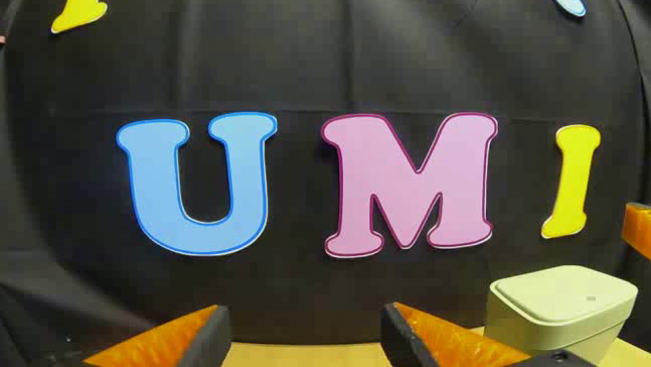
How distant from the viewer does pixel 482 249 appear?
63.8cm

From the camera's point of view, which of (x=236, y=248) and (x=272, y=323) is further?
(x=272, y=323)

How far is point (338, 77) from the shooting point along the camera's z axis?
1.897 feet

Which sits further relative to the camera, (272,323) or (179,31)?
(272,323)

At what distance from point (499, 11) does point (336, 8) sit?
40.8 centimetres

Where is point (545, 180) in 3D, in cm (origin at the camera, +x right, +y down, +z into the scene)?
(51.9, 0.1, 63.1)

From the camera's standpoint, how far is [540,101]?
1.987 feet

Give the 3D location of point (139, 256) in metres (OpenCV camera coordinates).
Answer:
(-0.391, 0.182, 0.588)

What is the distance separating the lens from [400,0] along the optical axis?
1.901 feet

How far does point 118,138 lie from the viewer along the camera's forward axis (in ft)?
1.789

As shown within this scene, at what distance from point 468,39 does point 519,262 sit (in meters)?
0.586

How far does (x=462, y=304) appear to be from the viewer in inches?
25.73

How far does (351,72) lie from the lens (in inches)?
22.75

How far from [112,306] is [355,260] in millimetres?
603

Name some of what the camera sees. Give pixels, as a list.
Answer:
- pale cream garbage bin (561, 311)

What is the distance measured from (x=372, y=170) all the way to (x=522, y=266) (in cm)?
46.9

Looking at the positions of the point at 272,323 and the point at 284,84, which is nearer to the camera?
the point at 284,84

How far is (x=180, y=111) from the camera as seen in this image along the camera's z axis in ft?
1.825
